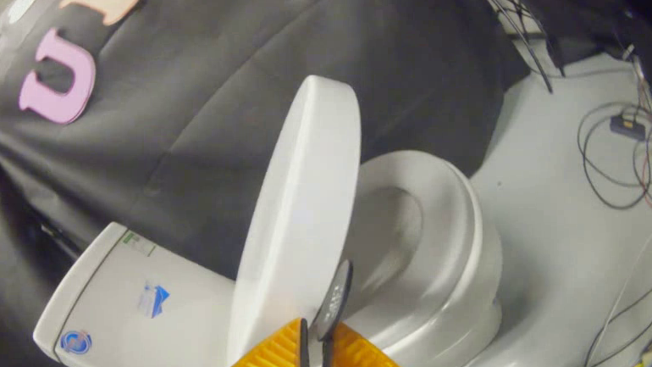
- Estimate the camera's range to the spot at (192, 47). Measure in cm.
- 53.8 centimeters
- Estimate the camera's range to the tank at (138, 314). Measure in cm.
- 31.4 centimeters
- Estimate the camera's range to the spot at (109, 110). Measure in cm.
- 57.2 centimeters
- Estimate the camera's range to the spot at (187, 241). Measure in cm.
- 78.2 centimeters
